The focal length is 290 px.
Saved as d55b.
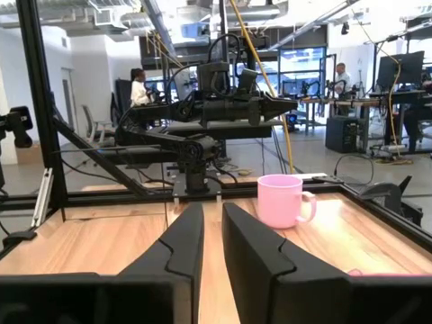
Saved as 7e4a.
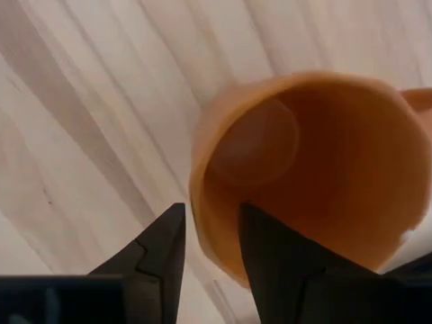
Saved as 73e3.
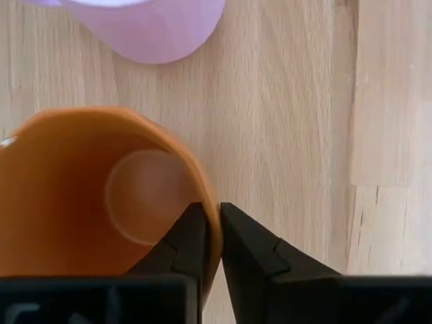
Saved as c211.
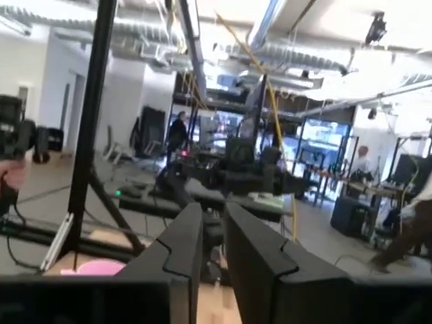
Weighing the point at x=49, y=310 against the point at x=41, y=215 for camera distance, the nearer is the point at x=49, y=310.
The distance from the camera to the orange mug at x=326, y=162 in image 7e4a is 16.9 cm.
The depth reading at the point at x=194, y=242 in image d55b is 7.3 cm.
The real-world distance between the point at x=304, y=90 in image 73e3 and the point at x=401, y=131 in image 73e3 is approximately 10.2 cm.
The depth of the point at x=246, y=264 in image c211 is 8.1 cm.
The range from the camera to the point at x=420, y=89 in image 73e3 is 23.4 cm.
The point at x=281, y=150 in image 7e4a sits 19.9 cm from the camera.
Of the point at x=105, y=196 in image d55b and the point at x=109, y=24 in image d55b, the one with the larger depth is the point at x=109, y=24 in image d55b.
